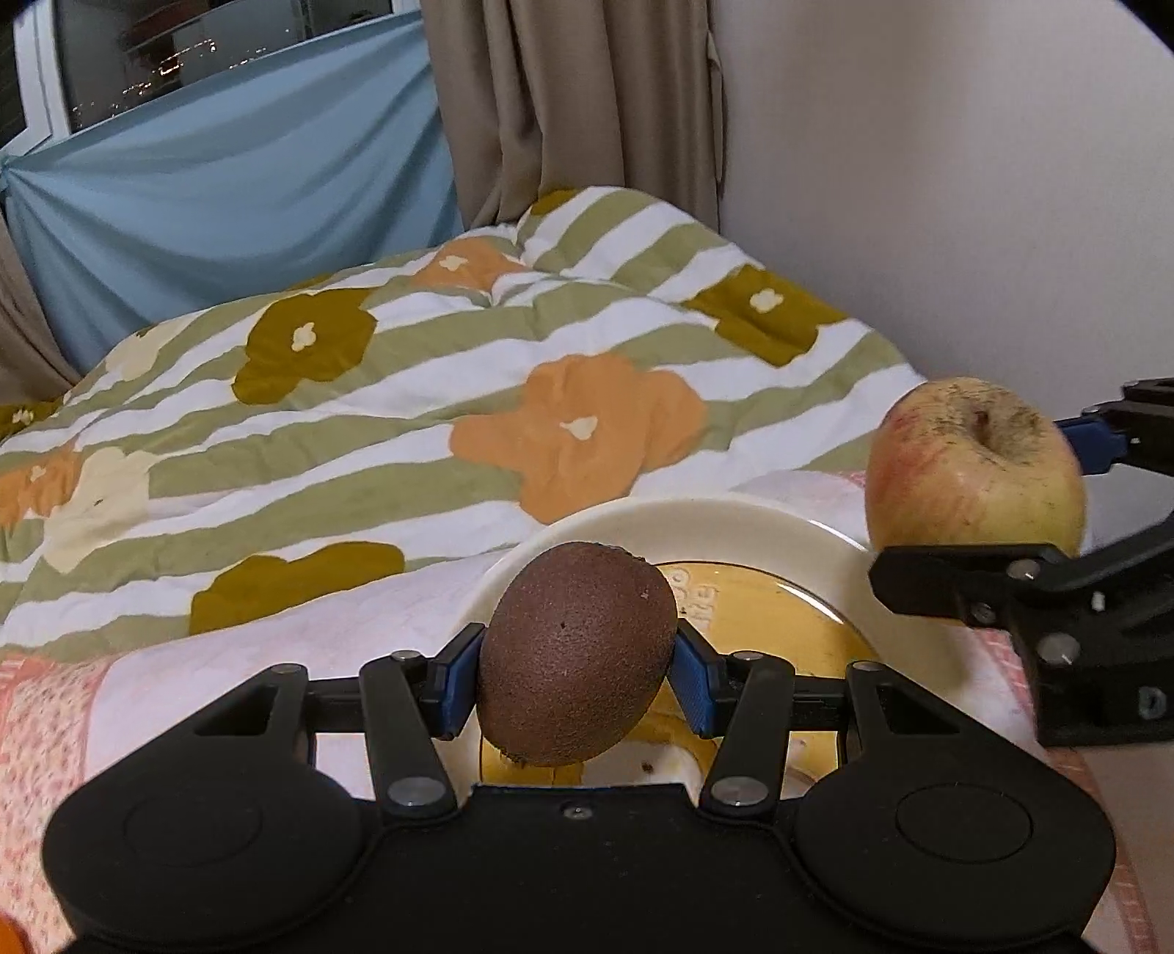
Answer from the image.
Query: If the brown kiwi were turned to face toward the apple, which way would it face in the image, left or right?
Result: right
Query: In a NumPy image array indexed as img[row, col] with row 0 at the top, is the row index of the brown kiwi larger than that of the apple?
Result: yes
Query: From the camera's viewpoint, would 'go left of the apple' be a good hint for finding the brown kiwi?
Result: yes
Query: Does a band rising from the image's bottom edge touch the apple before it touches the brown kiwi?
Result: no
